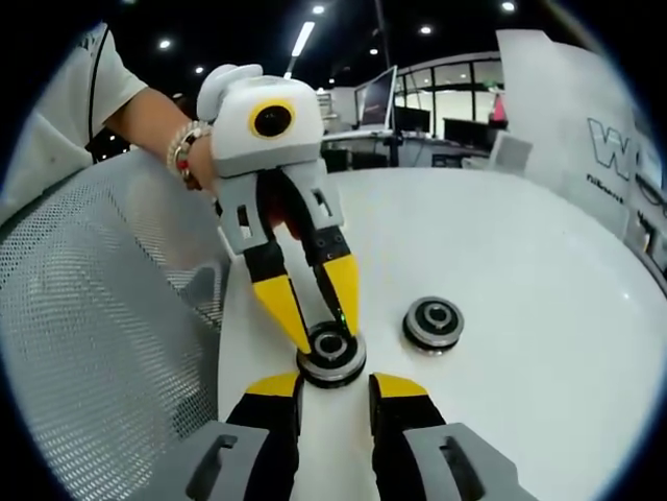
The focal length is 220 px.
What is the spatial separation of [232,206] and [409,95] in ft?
15.792

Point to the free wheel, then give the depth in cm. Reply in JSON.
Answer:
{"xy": [434, 321], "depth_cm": 13.0}

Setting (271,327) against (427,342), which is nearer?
(427,342)

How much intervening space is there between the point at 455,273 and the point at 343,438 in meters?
0.180

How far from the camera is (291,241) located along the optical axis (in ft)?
0.881

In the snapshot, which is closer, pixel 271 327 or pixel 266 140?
pixel 266 140

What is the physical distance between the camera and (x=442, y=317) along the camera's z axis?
13.4 cm

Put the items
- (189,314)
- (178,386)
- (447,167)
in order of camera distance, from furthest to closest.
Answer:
(447,167) > (189,314) > (178,386)

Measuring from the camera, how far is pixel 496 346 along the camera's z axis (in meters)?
0.127

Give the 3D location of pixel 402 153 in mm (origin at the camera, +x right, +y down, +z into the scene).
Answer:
(676, -1136, 1969)

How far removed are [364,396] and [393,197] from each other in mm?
350

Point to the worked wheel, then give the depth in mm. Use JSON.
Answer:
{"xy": [331, 355], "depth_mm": 118}

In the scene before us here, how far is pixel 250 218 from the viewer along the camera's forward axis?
0.423 ft

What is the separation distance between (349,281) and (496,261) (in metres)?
0.199

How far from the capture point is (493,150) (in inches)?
43.15

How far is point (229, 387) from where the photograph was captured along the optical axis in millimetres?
118

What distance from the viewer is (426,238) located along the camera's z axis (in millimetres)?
258

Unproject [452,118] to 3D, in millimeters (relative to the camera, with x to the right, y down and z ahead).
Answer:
(1747, -2207, 2423)

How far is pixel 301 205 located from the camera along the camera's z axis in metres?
0.143
